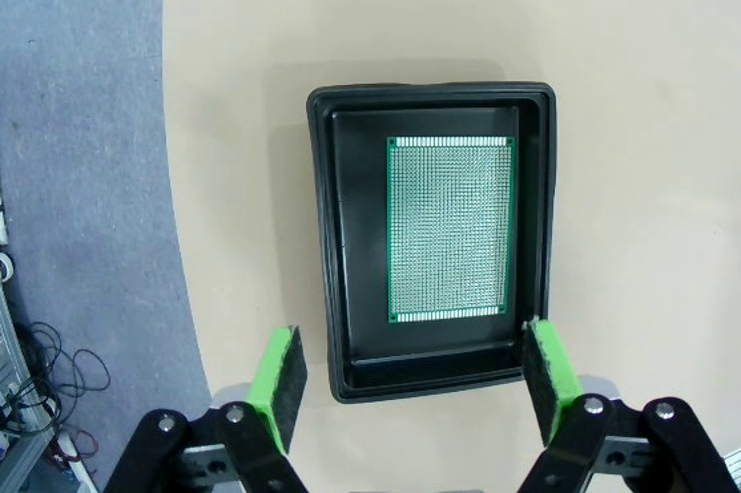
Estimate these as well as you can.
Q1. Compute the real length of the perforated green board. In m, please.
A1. 0.118 m

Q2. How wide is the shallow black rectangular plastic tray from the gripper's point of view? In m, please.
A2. 0.133 m

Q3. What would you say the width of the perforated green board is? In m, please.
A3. 0.079 m

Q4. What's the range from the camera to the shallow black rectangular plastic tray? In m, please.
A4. 0.306 m

